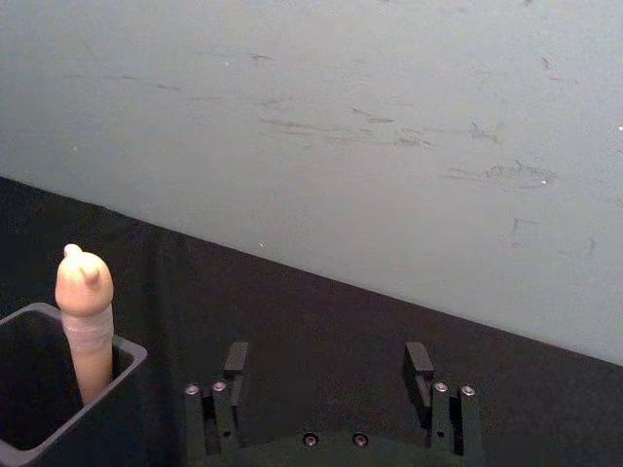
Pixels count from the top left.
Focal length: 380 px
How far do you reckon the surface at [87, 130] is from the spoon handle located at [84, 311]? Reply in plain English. My estimate is 45.0 centimetres.
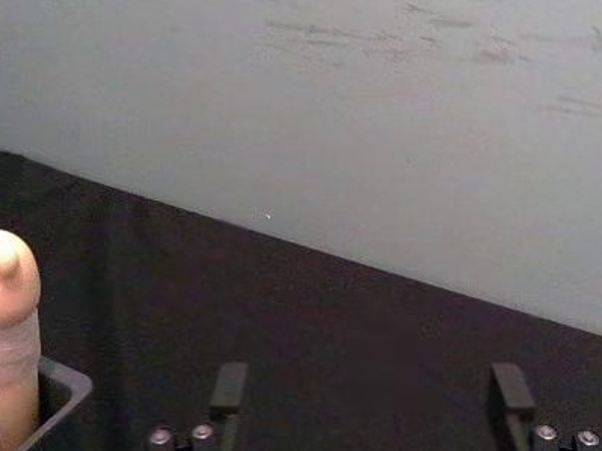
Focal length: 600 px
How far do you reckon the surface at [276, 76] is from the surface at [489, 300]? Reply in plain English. My estimate is 21.5 centimetres.
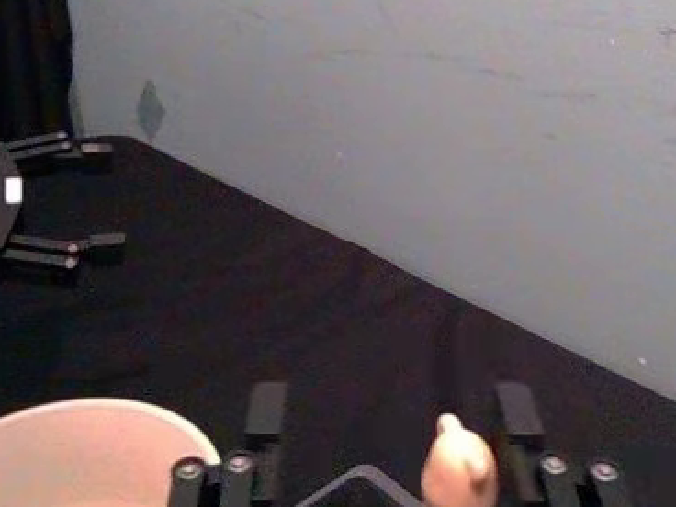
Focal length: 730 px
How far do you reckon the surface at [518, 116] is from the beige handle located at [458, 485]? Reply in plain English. My estimate is 34.3 centimetres.
